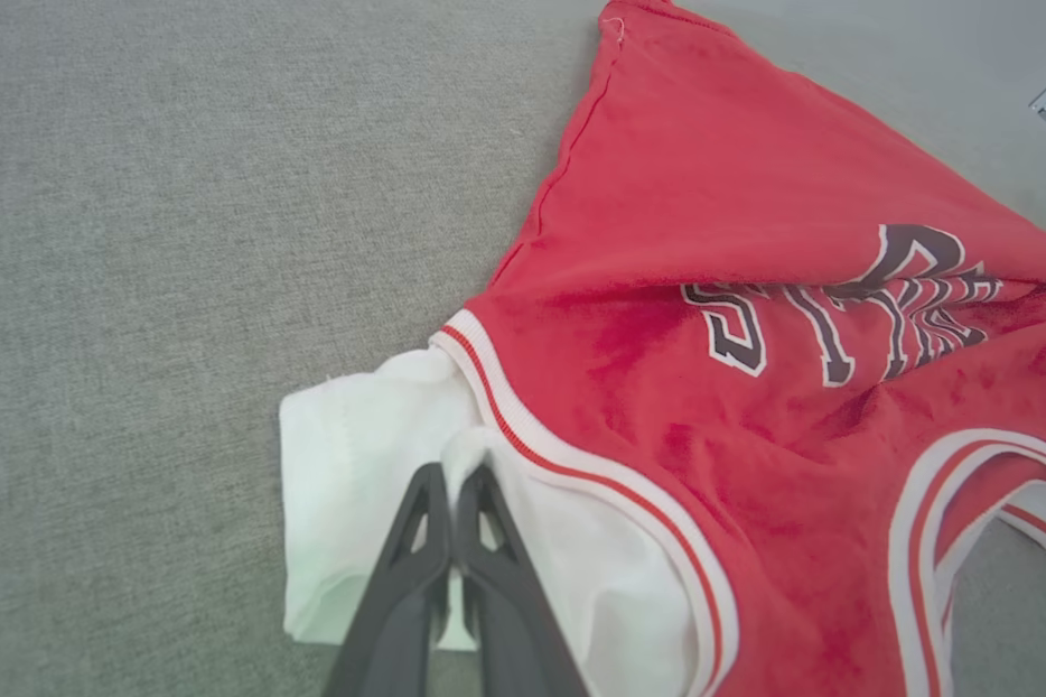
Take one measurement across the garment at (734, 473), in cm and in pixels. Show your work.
Physical size ~ 17.2 cm
Endpoints: (493, 277), (949, 649)
Apparent size = sqrt((949 - 493)**2 + (649 - 277)**2) = 588 px
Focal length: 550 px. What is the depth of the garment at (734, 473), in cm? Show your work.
Depth = focal length * physical size / apparent size = 550 * 17.2 / 588 = 16.1 cm
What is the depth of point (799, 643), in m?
0.14
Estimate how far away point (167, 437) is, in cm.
14.3
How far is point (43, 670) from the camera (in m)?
0.12
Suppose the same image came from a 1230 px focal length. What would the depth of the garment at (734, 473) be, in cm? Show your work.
Depth = focal length * physical size / apparent size = 1230 * 17.2 / 588 = 36.0 cm
